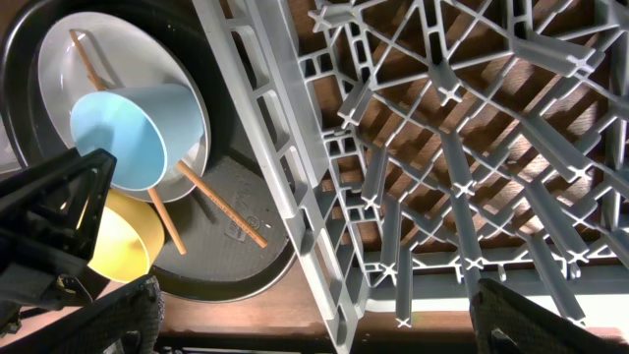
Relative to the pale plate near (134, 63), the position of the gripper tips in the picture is lower.
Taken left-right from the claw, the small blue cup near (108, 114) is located 15 centimeters to the left.
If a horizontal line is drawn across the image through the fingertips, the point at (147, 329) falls below it.
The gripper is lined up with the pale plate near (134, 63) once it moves 17 centimeters to the left and 4 centimeters up.
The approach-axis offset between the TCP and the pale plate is 24 centimeters.
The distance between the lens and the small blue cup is 23 centimeters.
